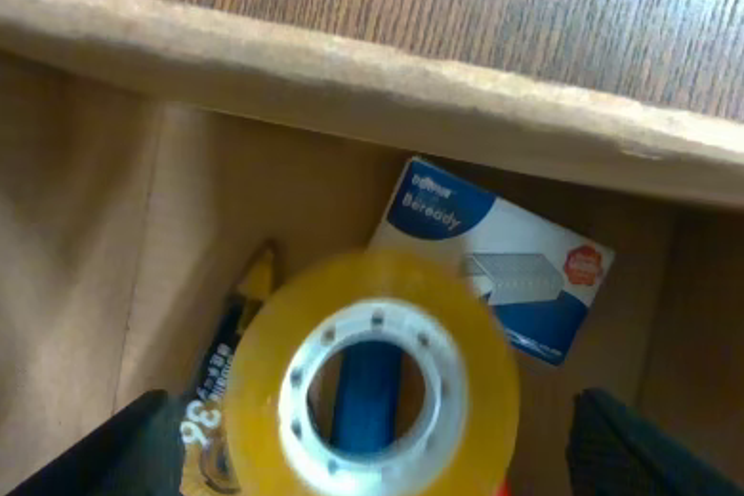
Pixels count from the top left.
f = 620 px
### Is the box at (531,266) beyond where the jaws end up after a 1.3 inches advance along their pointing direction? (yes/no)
Yes

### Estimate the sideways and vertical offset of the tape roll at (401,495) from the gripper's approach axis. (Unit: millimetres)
4 millimetres to the right; 24 millimetres down

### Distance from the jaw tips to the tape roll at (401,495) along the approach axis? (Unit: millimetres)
6 millimetres

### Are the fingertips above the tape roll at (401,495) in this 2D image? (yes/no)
Yes

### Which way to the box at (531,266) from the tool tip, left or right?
Right

